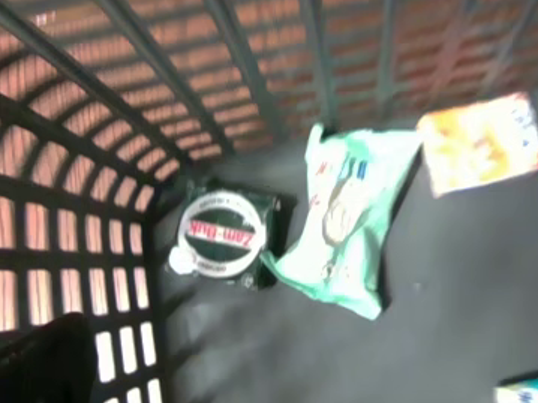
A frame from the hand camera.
- Range to the dark Zam-Buk packet at (228,216)? No need to be exact.
- Along the camera's viewing axis, the dark Zam-Buk packet at (228,216) is 0.32 m out.
- How far is the dark Zam-Buk packet at (228,216) to the pale green wipes pack at (358,161)? No need to be exact.
- Going straight from the dark Zam-Buk packet at (228,216) to the pale green wipes pack at (358,161) covers 0.09 m.
- So how far away from us is the pale green wipes pack at (358,161) in this picture? No need to be exact.
- The pale green wipes pack at (358,161) appears at a camera distance of 0.32 m.
